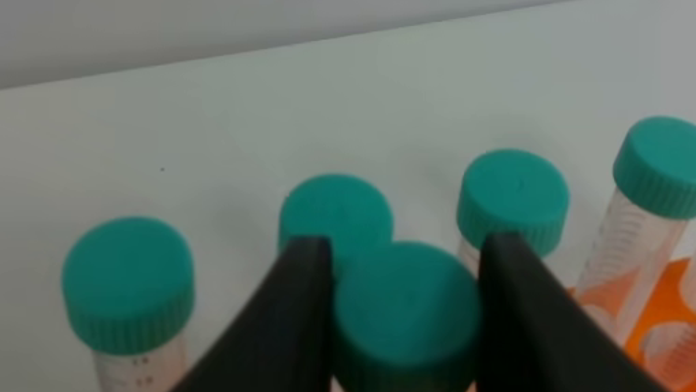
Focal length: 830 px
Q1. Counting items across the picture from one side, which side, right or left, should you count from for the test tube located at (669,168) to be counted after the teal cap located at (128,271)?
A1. left

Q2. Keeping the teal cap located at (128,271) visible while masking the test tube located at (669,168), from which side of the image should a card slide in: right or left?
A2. right

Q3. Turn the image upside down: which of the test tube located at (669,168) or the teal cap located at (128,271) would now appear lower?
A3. the test tube

